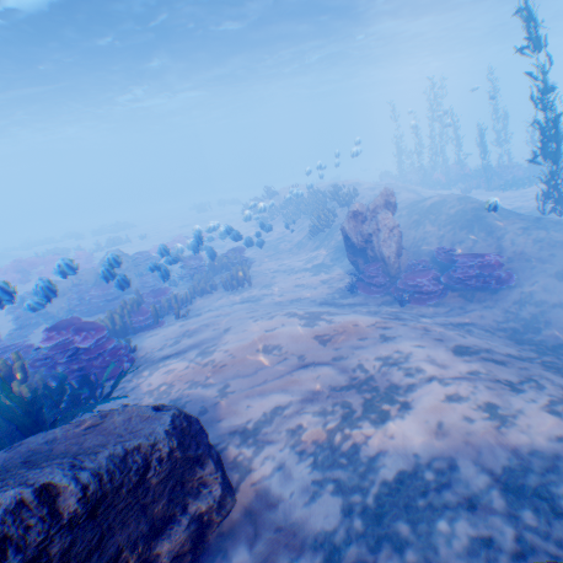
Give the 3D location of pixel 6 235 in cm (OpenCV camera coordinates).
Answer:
(-4632, -834, 7064)

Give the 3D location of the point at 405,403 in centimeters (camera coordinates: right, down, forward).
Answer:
(147, 141, 469)

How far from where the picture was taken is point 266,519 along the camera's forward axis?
12.6 ft

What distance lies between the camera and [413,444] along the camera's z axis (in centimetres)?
410

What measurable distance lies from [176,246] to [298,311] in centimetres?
1457

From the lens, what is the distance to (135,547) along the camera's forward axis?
3.15 metres

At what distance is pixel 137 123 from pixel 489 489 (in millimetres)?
63751

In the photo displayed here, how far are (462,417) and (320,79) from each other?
51383 millimetres

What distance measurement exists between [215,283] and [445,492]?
514 inches

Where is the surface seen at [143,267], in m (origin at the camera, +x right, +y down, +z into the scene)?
(-6.33, -0.77, 18.91)

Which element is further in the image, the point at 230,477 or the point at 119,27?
the point at 119,27

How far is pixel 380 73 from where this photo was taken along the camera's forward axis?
51.3 metres

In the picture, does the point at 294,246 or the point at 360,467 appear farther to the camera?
the point at 294,246

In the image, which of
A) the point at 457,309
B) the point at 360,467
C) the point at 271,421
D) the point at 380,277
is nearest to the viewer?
the point at 360,467

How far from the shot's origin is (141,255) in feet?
61.4

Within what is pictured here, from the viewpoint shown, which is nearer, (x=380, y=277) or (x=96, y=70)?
(x=380, y=277)

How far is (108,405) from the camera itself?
22.3ft

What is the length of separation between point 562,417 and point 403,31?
36.3 m

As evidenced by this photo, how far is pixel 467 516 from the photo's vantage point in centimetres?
331

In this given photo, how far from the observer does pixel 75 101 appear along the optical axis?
36237mm

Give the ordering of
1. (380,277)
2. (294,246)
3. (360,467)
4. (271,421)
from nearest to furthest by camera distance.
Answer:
(360,467) < (271,421) < (380,277) < (294,246)

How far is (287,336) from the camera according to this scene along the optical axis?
22.9 ft

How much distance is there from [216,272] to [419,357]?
13.7 metres
